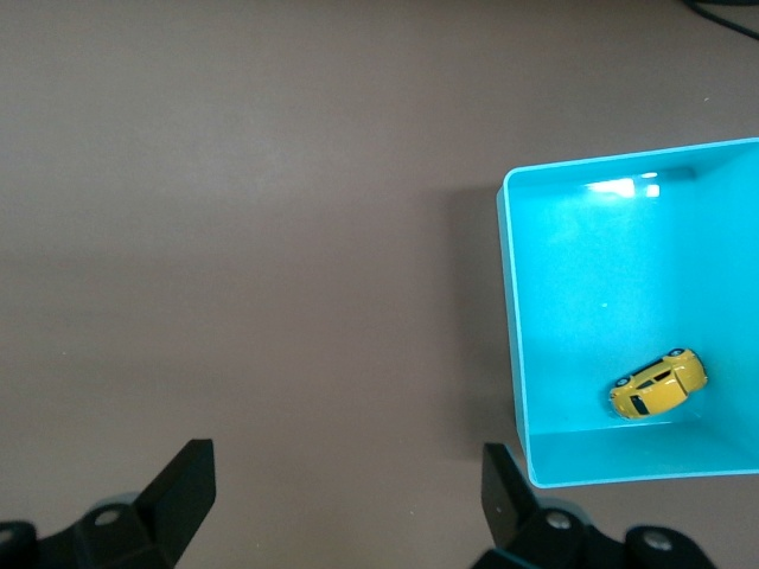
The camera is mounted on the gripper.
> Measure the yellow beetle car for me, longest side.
10.6 cm.
